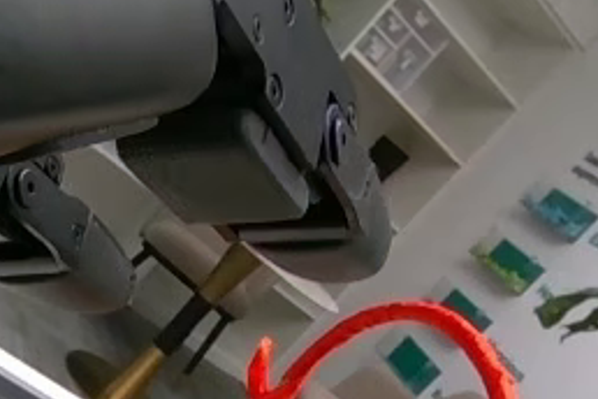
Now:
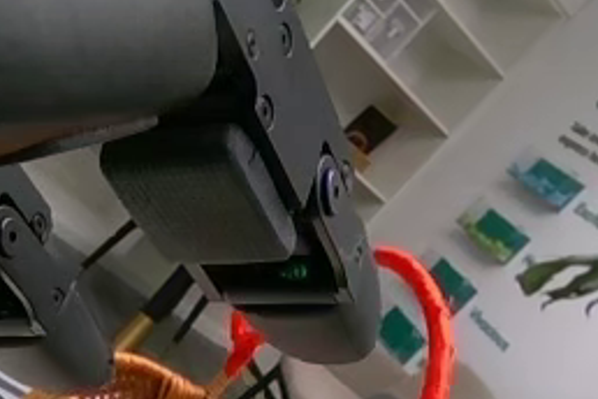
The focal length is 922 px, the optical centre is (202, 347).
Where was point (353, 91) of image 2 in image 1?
[365, 121]
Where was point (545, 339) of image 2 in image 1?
[562, 372]
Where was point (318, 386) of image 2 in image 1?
out of view
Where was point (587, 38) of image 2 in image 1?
out of view
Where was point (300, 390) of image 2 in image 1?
out of view
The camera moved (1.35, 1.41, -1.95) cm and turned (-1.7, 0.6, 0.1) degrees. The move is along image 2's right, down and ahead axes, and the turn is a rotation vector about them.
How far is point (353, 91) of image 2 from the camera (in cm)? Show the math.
Same point in image 1: (365, 121)
Lens distortion: small
Corrected for the turn = (365, 121) rotated by (1.7, -0.6, -0.1) degrees = (356, 92)
Shift in x = 356 - 353 = 3 px, too small to triangulate
Estimated depth ≈ 430.2 cm
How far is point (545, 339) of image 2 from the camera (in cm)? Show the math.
Same point in image 1: (562, 372)
Lens distortion: small
Corrected for the turn = (562, 372) rotated by (1.7, -0.6, -0.1) degrees = (551, 344)
Shift in x = 551 - 545 = 6 px, too small to triangulate
Estimated depth ≈ 325.4 cm
